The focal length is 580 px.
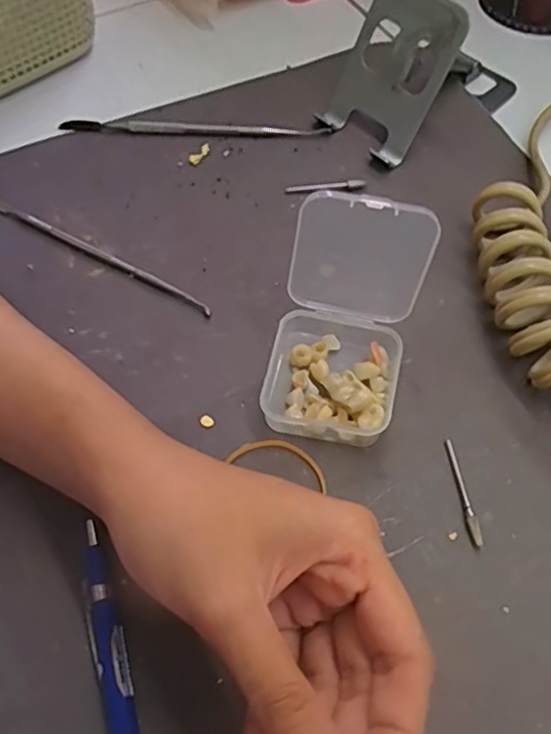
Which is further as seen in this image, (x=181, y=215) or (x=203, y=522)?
(x=181, y=215)

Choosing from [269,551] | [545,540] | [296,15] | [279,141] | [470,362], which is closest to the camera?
[269,551]

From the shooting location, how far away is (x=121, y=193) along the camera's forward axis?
332mm

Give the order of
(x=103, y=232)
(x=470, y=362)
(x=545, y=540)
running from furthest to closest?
(x=103, y=232) → (x=470, y=362) → (x=545, y=540)

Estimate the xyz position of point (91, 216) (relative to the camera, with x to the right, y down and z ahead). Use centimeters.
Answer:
(-9.8, -7.8, 32.5)

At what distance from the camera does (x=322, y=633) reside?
0.186 m

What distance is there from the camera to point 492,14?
432 millimetres

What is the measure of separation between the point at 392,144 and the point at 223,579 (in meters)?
0.276

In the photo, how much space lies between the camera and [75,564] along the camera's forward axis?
0.725 feet

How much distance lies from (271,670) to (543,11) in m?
0.459

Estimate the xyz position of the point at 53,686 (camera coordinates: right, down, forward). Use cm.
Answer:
(-8.0, 11.5, 20.1)

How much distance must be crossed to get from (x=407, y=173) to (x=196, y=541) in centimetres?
25.8

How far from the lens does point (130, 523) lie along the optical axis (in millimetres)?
179

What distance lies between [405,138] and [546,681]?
282 millimetres

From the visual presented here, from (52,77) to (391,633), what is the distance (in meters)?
0.383

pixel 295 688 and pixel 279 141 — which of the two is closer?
pixel 295 688

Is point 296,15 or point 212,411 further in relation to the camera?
point 296,15

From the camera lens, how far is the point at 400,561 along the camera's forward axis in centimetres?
22.6

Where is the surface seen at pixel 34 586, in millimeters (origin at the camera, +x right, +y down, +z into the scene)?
(-93, 85, 219)

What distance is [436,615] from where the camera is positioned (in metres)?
0.215

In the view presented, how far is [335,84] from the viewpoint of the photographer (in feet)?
1.225

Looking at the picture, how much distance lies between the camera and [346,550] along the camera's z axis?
0.171 m

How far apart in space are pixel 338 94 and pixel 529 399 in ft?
0.716
